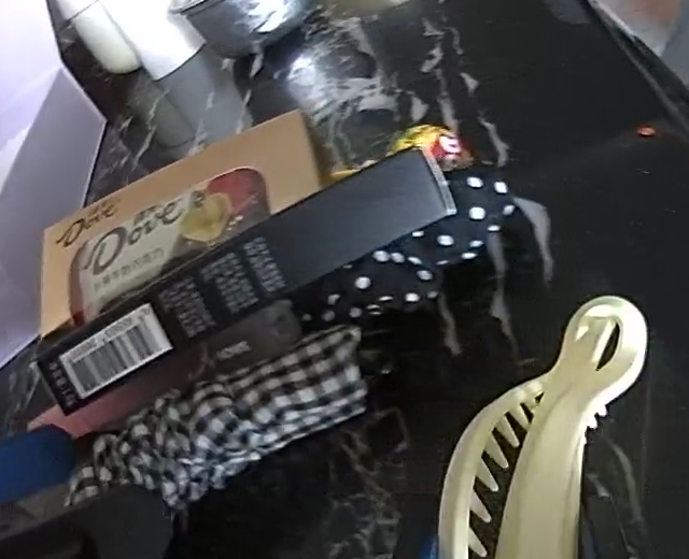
**Would you say point [610, 140] or point [225, 430] is farther from the camera?**
Point [610, 140] is farther.

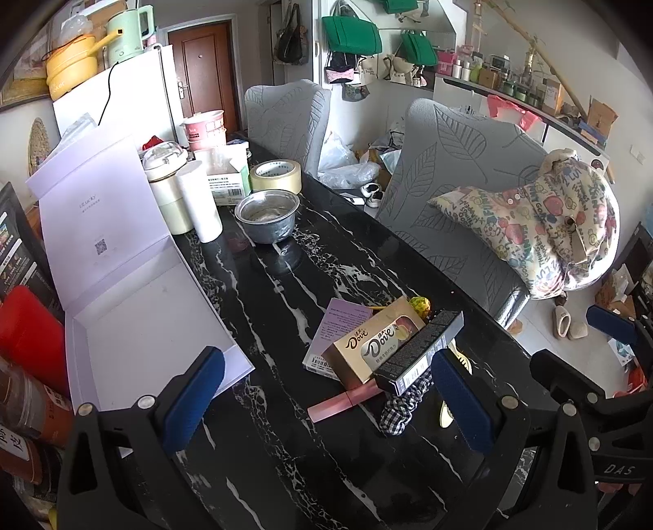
**Would you say point [427, 187] or point [300, 255] is farther from the camera?**
Point [427, 187] is farther.

